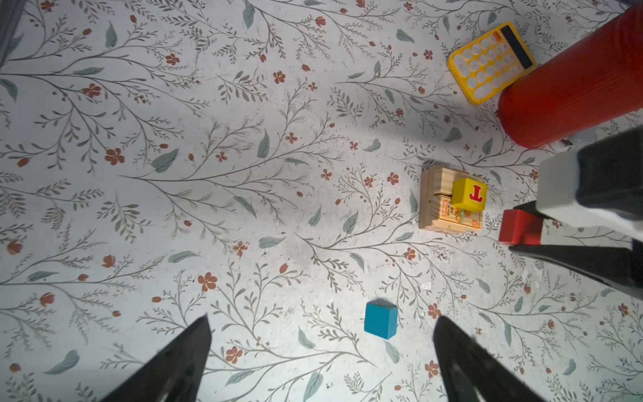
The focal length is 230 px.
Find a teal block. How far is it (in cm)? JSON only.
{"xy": [380, 320], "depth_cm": 26.4}
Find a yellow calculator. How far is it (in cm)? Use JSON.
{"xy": [487, 64], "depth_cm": 35.4}
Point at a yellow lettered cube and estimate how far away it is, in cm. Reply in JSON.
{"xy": [467, 196], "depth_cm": 25.4}
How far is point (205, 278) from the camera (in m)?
0.248
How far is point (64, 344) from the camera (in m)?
0.216
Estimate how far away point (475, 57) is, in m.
0.352
